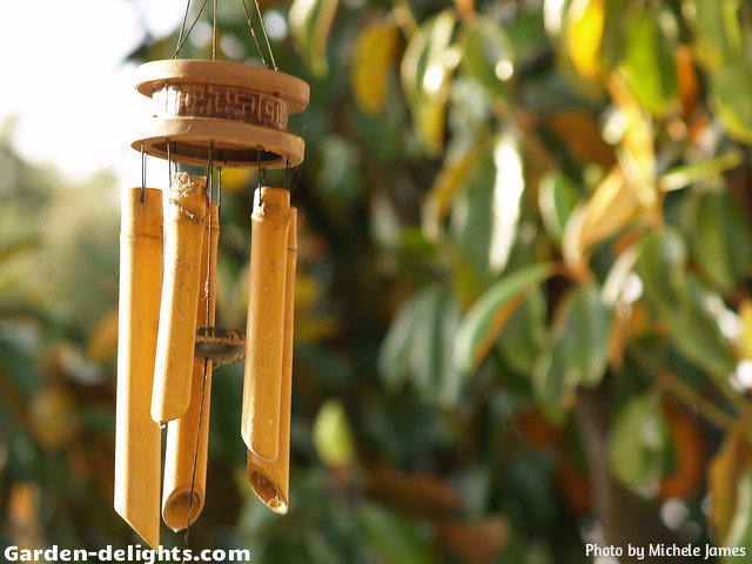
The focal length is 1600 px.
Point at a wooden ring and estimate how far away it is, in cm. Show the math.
Location: (225, 142)
Opposite edges: (135, 140), (304, 150)
Size in pixels = sqrt((304 - 135)**2 + (150 - 140)**2) = 169 px
Actual size ~ 10.2 cm
Distance = focal length * actual size / size in pixels = 1600 * 10.2 / 169 = 96.6 cm
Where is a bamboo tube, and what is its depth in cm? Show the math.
Location: (139, 361)
Opposite edges: (139, 188), (139, 534)
Size in pixels = 534 - 188 = 346 px
Actual size ~ 20.4 cm
Distance = focal length * actual size / size in pixels = 1600 * 20.4 / 346 = 94.3 cm
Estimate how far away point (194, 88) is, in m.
0.950
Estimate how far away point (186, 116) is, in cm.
94.2
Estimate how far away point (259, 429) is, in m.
0.933
